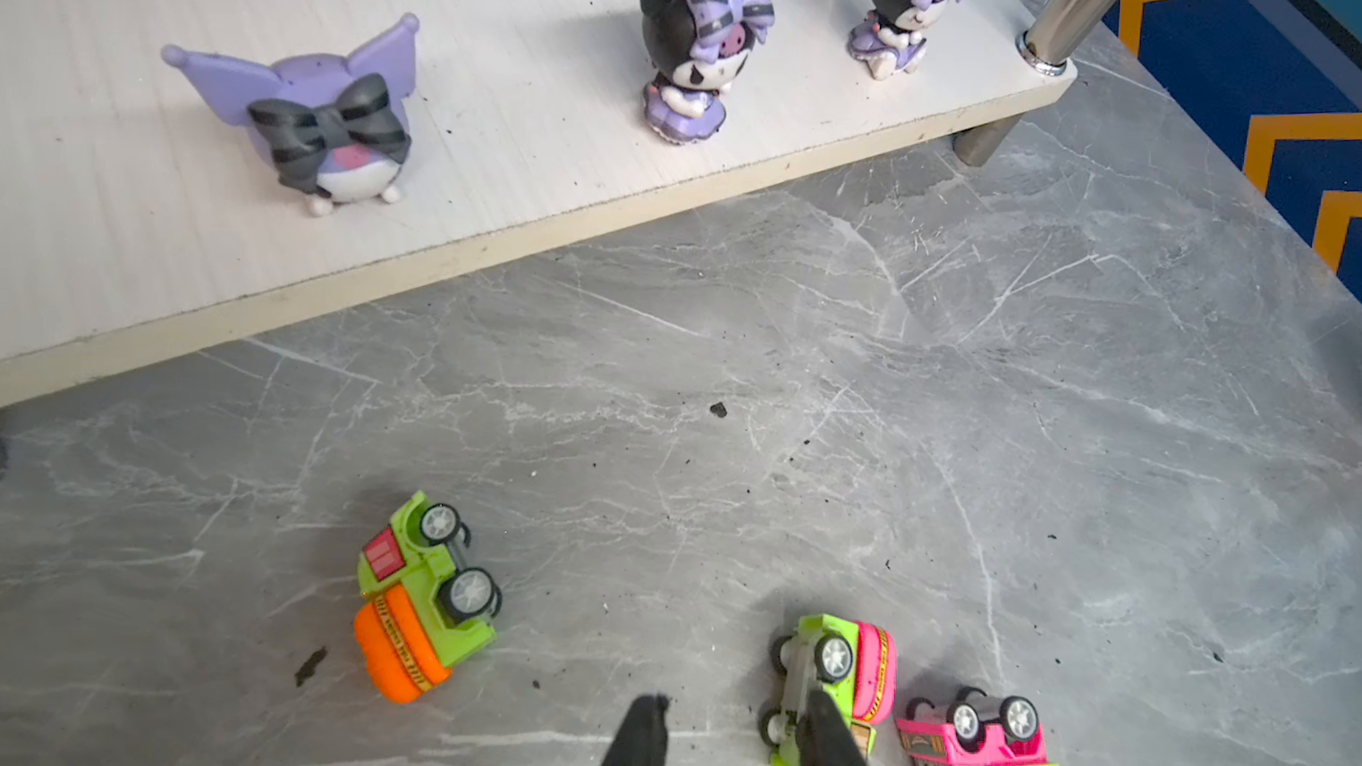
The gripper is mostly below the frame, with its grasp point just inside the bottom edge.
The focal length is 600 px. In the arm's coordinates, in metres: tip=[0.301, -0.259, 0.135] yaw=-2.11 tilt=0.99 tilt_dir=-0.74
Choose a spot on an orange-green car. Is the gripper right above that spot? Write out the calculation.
Orange-green car: at (422, 596)
Where the gripper would land: (620, 734)
Offset right in the picture ≈ -0.063 m
Offset up in the picture ≈ 0.033 m
Picture right, in the arm's axes = (cos(yaw), sin(yaw)) = (cos(-2.11), sin(-2.11)) = (-0.513, -0.858)
Picture up, in the arm's axes = (-sin(yaw), cos(yaw)) = (0.858, -0.513)
Move = offset right * picture right + offset up * picture up = -0.063 * (-0.513, -0.858) + 0.033 * (0.858, -0.513) = (0.061, 0.037) m
Goal = tip + move = (0.301, -0.259) + (0.061, 0.037) = (0.362, -0.222) m
Distance to move = sqrt(0.061^2 + 0.037^2) = 0.071 m
Lined up (within 0.02 m)? 0.071 >= 0.02, so no
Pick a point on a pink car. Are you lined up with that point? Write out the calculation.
Pink car: at (984, 750)
Where the gripper would land: (620, 734)
Offset right in the picture ≈ 0.118 m
Offset up in the picture ≈ -0.006 m
Picture right, in the arm's axes = (cos(yaw), sin(yaw)) = (cos(-2.11), sin(-2.11)) = (-0.513, -0.858)
Picture up, in the arm's axes = (-sin(yaw), cos(yaw)) = (0.858, -0.513)
Move = offset right * picture right + offset up * picture up = 0.118 * (-0.513, -0.858) + (-0.006) * (0.858, -0.513) = (-0.066, -0.098) m
Goal = tip + move = (0.301, -0.259) + (-0.066, -0.098) = (0.235, -0.357) m
Distance to move = sqrt((-0.066)^2 + (-0.098)^2) = 0.118 m
Lined up (within 0.02 m)? 0.118 >= 0.02, so no
